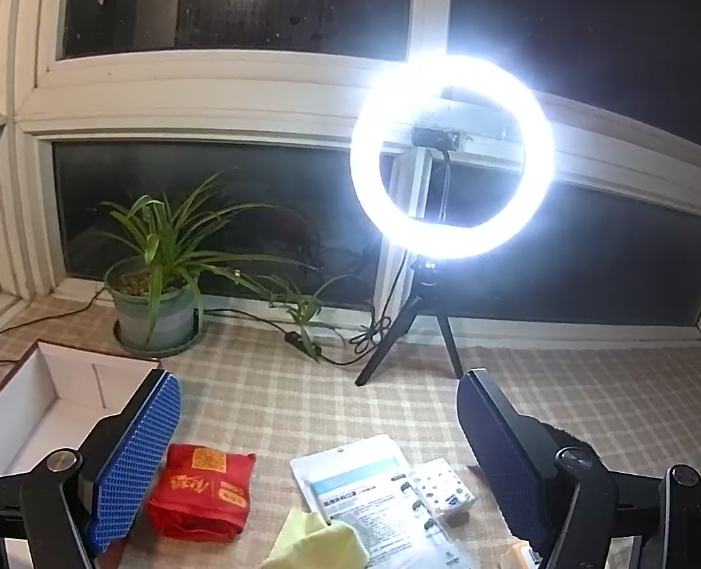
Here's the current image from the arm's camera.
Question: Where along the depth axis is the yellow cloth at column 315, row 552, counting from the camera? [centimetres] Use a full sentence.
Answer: The camera is separated from the yellow cloth at column 315, row 552 by 34.8 cm.

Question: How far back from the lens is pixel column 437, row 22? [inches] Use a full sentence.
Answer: Looking through the camera, pixel column 437, row 22 is about 20.4 in away.

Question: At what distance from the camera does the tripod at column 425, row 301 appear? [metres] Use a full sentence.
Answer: The camera is separated from the tripod at column 425, row 301 by 0.601 m.

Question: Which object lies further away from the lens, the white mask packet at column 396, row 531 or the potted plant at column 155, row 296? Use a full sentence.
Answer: Depth comparison of the white mask packet at column 396, row 531 and the potted plant at column 155, row 296: the farther is the potted plant.

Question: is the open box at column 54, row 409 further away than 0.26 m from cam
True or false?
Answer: true

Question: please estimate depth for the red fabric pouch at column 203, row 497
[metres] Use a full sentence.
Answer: In this image, the depth of the red fabric pouch at column 203, row 497 is roughly 0.361 m.

